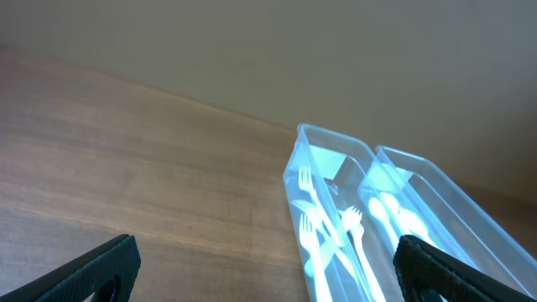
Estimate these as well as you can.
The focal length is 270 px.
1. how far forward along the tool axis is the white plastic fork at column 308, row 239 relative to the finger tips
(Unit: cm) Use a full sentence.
For the fingertips to be even with the white plastic fork at column 308, row 239, the arm must advance 17.7cm.
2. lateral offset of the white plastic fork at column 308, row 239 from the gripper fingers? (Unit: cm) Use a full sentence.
Centering the tool tip on the white plastic fork at column 308, row 239 calls for a sideways translation of 4.8cm to the right.
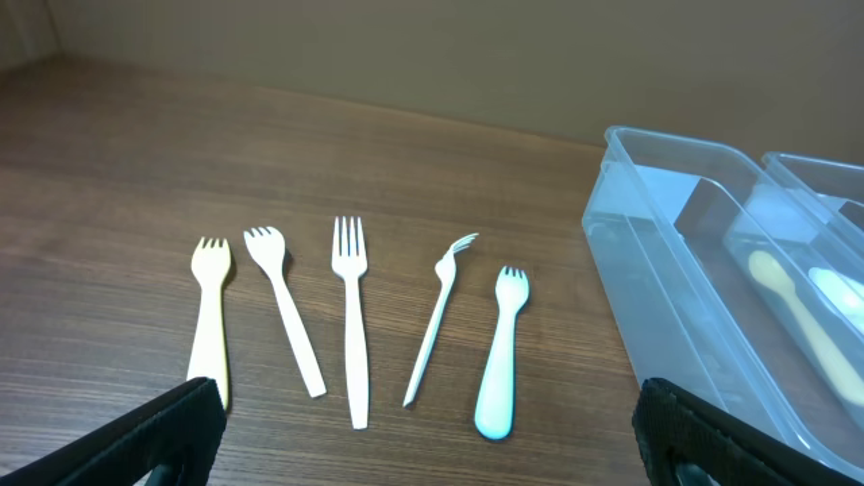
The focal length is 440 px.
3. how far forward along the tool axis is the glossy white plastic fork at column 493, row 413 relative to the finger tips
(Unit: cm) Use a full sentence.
For the fingertips to be even with the glossy white plastic fork at column 493, row 413, the arm must advance 11.8cm.
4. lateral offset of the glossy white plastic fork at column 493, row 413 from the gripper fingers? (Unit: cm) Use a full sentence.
Centering the tool tip on the glossy white plastic fork at column 493, row 413 calls for a sideways translation of 3.7cm to the right.
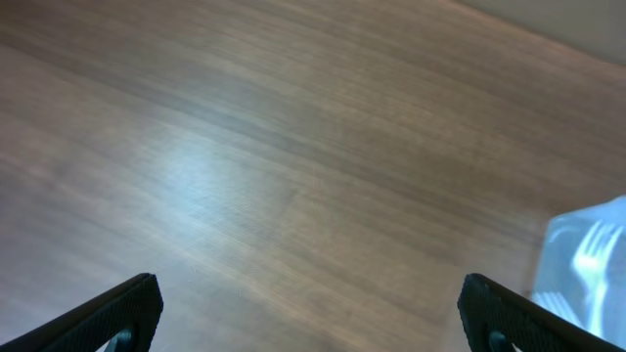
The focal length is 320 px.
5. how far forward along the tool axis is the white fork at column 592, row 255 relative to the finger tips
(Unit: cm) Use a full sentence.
For the fingertips to be even with the white fork at column 592, row 255, the arm must advance 15.5cm.
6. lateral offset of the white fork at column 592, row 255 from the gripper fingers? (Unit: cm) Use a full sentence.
Centering the tool tip on the white fork at column 592, row 255 calls for a sideways translation of 25.5cm to the right.
